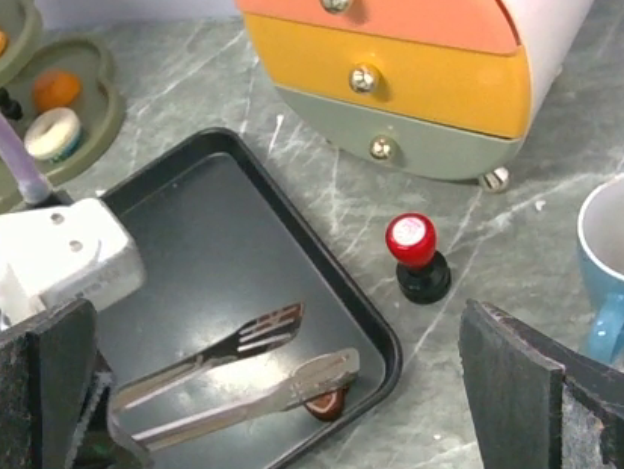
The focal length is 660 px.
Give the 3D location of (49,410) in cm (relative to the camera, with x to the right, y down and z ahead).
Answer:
(-4.9, 3.3, 12.1)

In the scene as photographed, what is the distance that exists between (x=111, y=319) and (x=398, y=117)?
1.027ft

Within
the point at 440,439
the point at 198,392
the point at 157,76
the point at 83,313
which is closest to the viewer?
the point at 83,313

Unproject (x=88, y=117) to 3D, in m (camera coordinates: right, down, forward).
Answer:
(-0.259, -0.135, 0.751)

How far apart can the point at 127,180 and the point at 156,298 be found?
0.133 metres

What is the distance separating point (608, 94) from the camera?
570 millimetres

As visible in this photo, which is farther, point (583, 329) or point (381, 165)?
point (381, 165)

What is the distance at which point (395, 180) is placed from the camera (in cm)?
58.6

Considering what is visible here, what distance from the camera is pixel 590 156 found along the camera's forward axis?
542mm

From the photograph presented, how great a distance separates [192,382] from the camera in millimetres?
532

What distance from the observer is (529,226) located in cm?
52.3

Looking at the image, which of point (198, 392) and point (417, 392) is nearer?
point (417, 392)

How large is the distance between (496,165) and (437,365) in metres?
0.154

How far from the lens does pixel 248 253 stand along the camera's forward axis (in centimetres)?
58.9

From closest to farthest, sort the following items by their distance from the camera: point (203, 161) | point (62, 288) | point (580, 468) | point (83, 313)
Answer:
point (580, 468)
point (83, 313)
point (62, 288)
point (203, 161)

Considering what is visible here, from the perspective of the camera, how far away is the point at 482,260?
51.8cm

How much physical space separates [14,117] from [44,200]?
1.823 ft

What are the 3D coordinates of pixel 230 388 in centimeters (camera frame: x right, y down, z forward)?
(-6.5, 12.2, 52.1)

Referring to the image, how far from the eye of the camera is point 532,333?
0.118m

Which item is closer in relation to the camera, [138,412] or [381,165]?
[138,412]

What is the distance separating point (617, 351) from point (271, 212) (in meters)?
0.318

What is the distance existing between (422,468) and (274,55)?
0.326 m

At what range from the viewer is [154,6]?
0.827 metres
